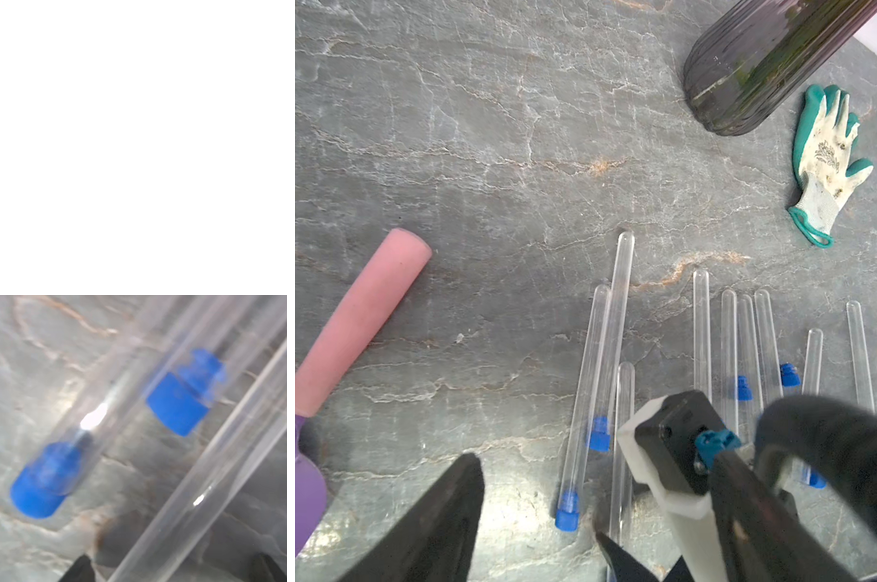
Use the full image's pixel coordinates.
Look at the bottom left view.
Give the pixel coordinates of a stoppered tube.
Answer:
(73, 450)

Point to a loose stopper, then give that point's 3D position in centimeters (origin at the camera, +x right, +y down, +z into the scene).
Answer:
(183, 396), at (1.2, -1.1, 7.7)

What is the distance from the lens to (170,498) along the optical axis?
0.095 metres

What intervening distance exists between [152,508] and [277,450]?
0.045 meters

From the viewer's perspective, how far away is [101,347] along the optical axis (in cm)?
8.4

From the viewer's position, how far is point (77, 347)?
3.36 inches

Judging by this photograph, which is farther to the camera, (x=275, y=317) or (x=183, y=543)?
(x=183, y=543)

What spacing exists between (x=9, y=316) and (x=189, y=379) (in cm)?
5.8

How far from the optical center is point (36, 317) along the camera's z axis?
3.35 inches

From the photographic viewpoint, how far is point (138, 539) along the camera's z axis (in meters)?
0.102

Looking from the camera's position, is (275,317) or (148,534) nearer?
(275,317)

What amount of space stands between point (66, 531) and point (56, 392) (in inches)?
1.86

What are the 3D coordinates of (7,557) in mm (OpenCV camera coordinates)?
(-50, 41, 114)

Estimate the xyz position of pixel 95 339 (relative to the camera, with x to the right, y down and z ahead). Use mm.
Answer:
(-14, -28, 84)

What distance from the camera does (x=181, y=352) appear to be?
80 mm

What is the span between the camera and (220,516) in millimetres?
94

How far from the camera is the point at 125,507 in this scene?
9.9cm

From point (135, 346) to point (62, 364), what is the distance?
23mm
